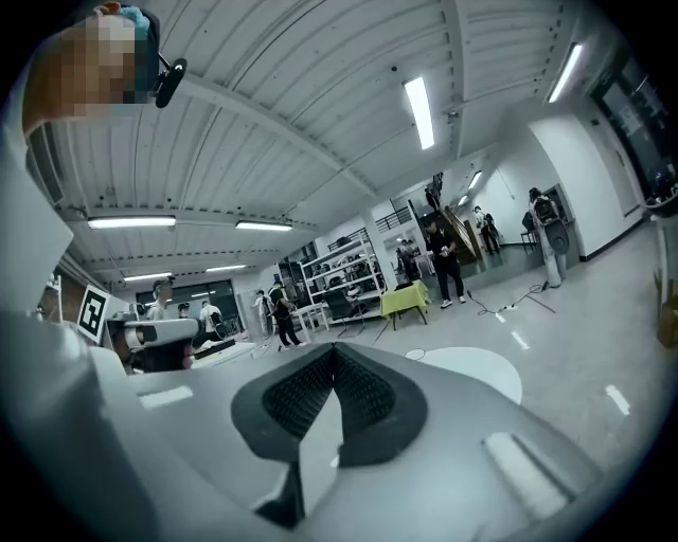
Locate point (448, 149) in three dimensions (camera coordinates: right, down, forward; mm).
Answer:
(3153, -3309, 3343)

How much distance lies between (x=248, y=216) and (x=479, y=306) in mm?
5960

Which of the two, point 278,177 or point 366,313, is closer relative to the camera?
point 278,177

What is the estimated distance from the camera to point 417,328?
121.92 inches

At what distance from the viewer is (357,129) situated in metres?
2.362

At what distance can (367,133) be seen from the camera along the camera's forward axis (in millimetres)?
2512

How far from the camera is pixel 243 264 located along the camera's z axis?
6.464m

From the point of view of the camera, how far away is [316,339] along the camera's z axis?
15.391ft

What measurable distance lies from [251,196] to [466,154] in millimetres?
5883

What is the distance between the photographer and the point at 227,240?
4.642 m

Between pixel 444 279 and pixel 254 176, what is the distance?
16.039 ft

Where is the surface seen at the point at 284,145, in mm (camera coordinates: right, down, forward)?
(-872, -2084, 2282)

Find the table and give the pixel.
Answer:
[482,374]

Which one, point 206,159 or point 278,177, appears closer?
point 206,159

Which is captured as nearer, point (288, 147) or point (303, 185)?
point (288, 147)

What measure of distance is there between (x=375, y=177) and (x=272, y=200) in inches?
112.28

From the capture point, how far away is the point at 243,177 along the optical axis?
260.1 cm

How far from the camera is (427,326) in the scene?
299.8 centimetres
